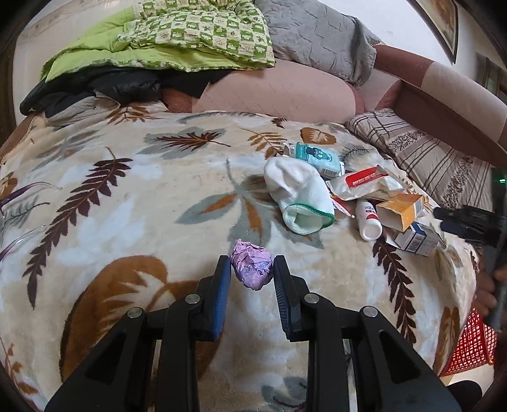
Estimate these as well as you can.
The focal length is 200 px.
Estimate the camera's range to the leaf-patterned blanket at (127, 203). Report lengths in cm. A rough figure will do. Maybe 18 cm.
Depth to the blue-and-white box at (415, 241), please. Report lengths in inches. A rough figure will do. The depth is 8 in.
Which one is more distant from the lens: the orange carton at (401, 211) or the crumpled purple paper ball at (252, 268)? It would be the orange carton.
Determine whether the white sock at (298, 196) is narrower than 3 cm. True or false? False
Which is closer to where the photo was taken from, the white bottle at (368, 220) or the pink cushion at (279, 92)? The white bottle is closer to the camera.
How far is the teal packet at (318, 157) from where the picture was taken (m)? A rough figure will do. It's about 0.28 m away.
